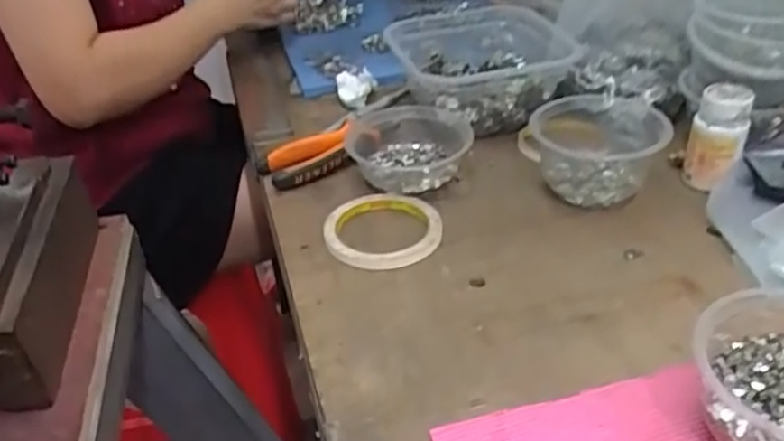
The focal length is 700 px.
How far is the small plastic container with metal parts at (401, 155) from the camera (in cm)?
66.5
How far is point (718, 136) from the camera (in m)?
0.583
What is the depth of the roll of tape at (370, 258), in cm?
59.5
